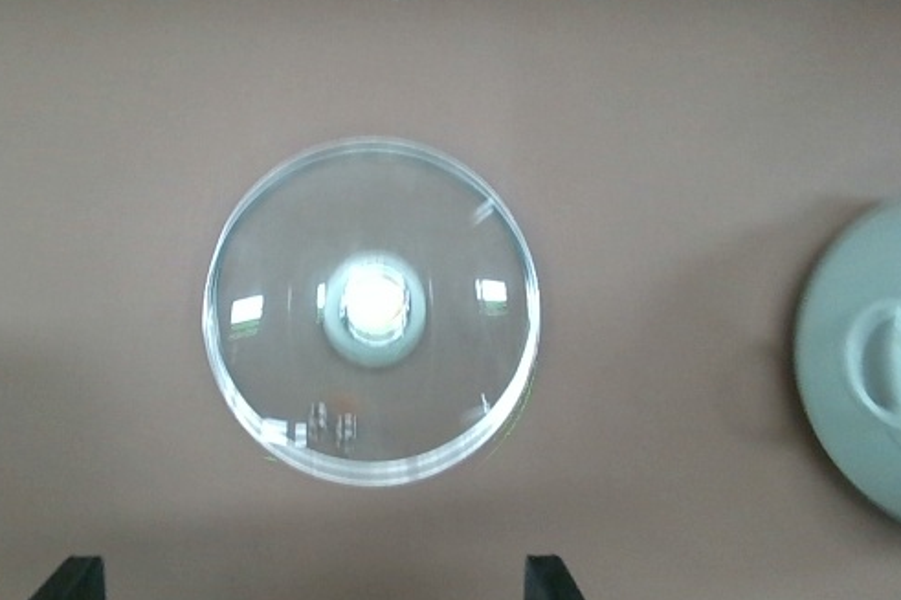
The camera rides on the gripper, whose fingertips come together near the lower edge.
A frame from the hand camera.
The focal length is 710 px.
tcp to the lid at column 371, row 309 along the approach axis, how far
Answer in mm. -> Approximately 336 millimeters
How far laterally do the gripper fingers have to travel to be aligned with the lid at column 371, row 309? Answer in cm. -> Right: 1.7 centimeters
